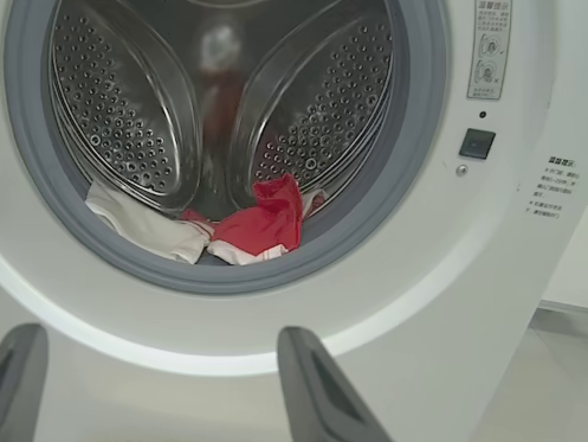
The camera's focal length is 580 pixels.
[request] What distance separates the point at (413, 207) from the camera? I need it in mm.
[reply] About 504 millimeters
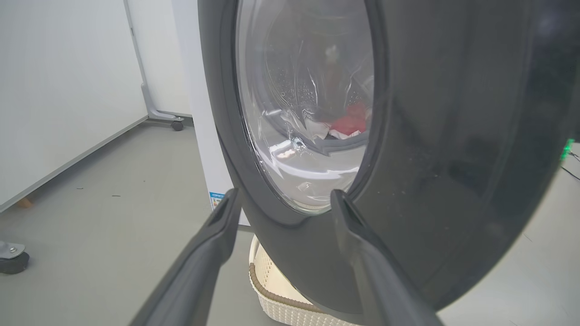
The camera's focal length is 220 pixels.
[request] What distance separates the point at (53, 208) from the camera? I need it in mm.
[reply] About 727 millimeters
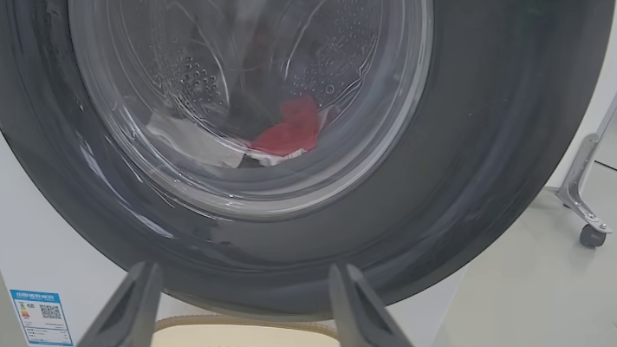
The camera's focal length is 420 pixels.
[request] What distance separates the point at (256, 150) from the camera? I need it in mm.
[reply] About 508 millimeters
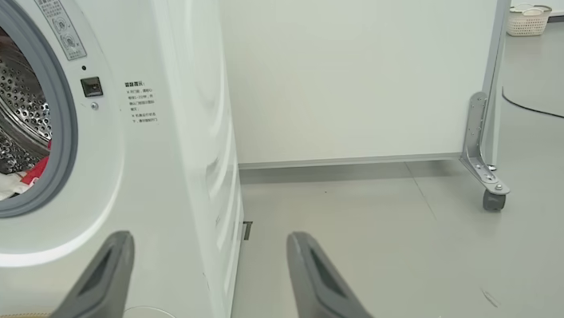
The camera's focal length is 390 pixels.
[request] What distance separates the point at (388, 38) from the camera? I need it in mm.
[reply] About 1045 millimeters
